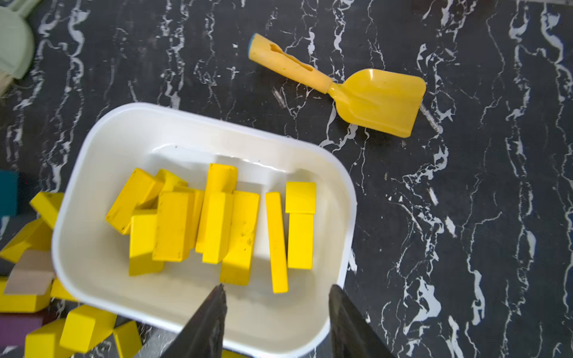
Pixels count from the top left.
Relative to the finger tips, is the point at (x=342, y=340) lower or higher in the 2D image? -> Lower
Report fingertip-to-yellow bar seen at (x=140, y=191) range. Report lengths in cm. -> Approx. 18.1cm
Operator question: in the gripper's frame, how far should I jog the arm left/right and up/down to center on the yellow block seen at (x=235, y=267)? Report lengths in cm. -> Left by 4.4cm and down by 7.8cm
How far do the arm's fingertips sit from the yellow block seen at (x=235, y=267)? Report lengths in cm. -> Approx. 12.3cm
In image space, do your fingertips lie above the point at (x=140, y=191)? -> No
